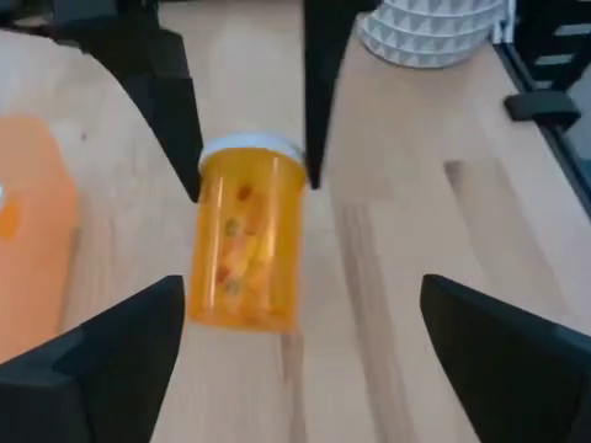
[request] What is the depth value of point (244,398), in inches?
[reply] Looks like 9.0 inches.
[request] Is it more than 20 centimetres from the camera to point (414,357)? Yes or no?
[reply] Yes
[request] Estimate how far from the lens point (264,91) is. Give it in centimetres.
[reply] It's roughly 35.9 centimetres from the lens.
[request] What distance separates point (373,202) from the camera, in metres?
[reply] Point (373,202) sits about 0.301 metres away.
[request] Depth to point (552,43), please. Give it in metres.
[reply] Depth: 0.530 metres.
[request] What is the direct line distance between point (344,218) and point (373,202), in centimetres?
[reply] roughly 2.7 centimetres
